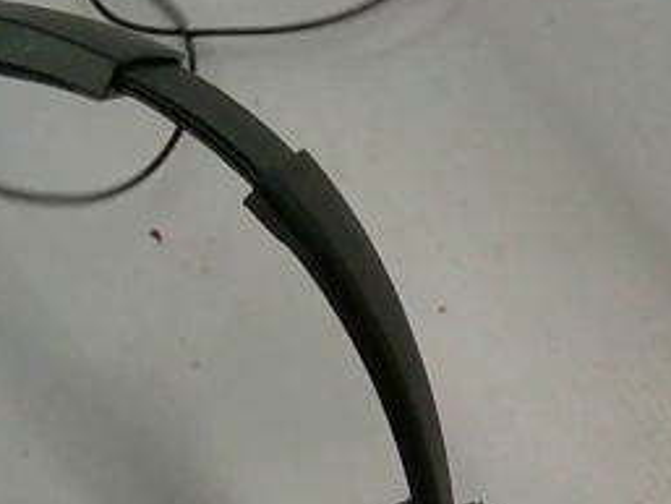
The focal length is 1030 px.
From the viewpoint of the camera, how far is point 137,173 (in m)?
0.363

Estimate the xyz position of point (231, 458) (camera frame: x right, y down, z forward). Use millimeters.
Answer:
(-33, 66, 329)

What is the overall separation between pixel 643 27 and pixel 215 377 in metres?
0.176

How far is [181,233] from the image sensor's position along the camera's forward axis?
0.353 m

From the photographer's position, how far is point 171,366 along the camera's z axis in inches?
13.50

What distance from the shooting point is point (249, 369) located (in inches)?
13.19

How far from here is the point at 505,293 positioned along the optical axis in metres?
0.317

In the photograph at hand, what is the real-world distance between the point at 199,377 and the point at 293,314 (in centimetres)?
3.7

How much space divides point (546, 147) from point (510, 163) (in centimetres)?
1.2

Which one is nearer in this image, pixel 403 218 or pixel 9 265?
pixel 403 218

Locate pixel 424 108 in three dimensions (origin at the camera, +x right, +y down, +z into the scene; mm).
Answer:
(29, -45, 339)

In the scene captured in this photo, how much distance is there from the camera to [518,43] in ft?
1.101

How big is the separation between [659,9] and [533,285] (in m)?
0.096

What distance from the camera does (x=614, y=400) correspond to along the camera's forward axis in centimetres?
29.9

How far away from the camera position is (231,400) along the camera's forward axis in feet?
1.096

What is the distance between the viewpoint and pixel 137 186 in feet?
1.188

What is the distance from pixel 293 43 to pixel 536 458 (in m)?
0.159

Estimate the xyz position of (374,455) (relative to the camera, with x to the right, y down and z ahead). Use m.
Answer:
(0.012, 0.063, 0.316)

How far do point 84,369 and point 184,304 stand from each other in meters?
0.040
